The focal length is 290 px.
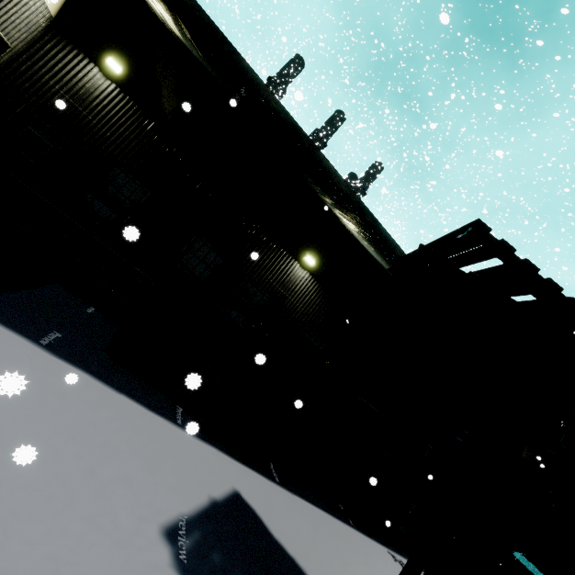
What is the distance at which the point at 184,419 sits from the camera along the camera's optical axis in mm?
5643

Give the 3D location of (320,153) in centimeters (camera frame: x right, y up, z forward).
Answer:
(64, 257, 563)

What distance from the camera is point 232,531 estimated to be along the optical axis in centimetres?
389

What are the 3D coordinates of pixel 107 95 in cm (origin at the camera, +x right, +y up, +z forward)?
(-576, 617, 939)

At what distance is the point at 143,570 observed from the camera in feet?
8.62

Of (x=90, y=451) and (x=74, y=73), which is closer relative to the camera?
(x=90, y=451)

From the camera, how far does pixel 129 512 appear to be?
3014mm

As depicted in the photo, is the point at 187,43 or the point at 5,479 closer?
the point at 5,479

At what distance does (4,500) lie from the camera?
233 cm

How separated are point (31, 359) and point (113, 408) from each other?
1.26m

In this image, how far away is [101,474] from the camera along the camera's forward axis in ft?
10.4

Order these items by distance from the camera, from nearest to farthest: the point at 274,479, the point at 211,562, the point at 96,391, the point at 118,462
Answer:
the point at 211,562 → the point at 118,462 → the point at 96,391 → the point at 274,479

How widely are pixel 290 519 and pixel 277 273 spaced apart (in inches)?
329

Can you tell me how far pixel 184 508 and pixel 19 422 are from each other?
208cm

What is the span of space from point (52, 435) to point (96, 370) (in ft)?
6.19

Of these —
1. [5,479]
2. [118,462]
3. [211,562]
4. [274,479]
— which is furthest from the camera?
[274,479]

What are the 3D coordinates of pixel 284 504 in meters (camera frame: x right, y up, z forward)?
(-0.05, -4.08, 5.54)

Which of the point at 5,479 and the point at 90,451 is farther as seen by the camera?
the point at 90,451

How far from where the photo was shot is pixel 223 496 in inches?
174

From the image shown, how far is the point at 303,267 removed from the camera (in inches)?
492

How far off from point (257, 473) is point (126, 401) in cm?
297

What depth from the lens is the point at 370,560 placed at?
611cm

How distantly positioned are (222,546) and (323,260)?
34.4 ft
